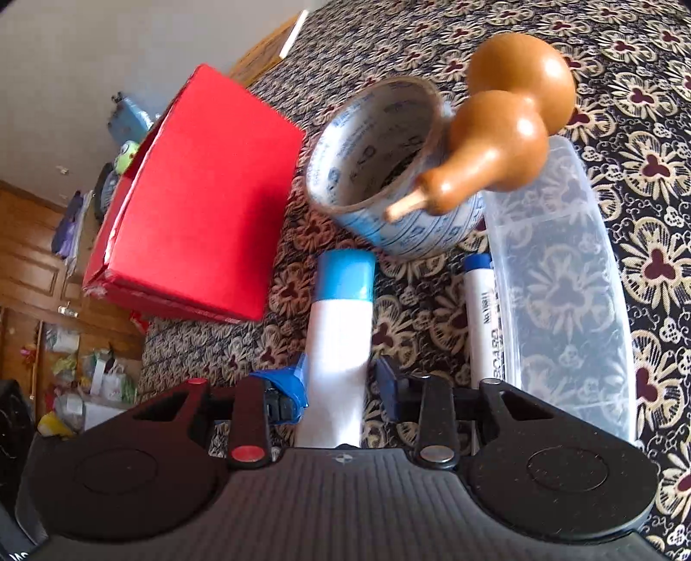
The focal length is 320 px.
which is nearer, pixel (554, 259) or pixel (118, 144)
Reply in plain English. Between pixel (554, 259) and pixel (118, 144), the one closer to the camera is pixel (554, 259).
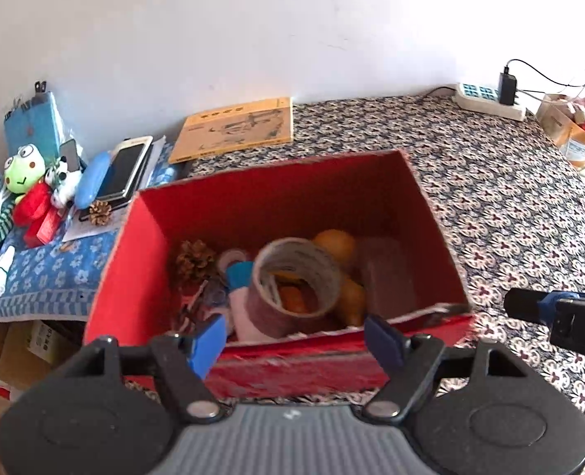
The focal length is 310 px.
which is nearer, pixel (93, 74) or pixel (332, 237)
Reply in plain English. Between pixel (93, 74) and pixel (332, 237), the one closer to the camera is pixel (332, 237).
